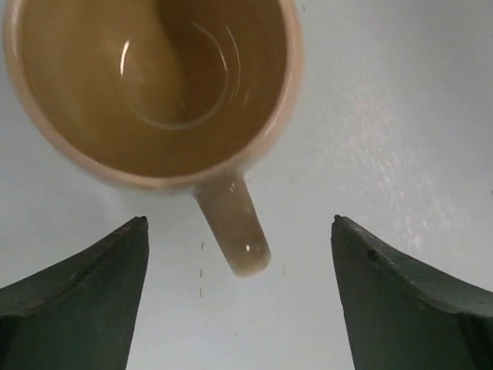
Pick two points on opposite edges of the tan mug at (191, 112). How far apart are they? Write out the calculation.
Physical span ~ 7.9 cm
Edges: (26, 112), (292, 112)
Span in pixels = 292 - 26 = 266 px
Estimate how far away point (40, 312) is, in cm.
7.1
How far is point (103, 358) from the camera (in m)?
0.10
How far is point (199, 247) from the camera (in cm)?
21.9
